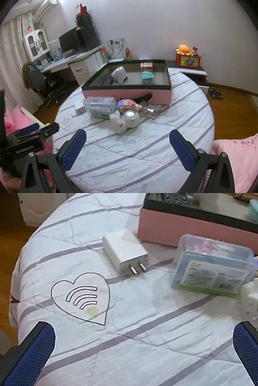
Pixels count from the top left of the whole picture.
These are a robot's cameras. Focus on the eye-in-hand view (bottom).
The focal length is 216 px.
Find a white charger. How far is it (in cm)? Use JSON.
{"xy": [125, 253], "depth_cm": 25.1}
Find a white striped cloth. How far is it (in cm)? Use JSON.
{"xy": [147, 363], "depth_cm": 18.3}
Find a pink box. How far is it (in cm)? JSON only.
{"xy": [182, 227], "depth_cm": 26.6}
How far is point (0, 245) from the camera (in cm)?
118.9
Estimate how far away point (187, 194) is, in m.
0.38
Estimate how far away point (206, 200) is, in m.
0.34
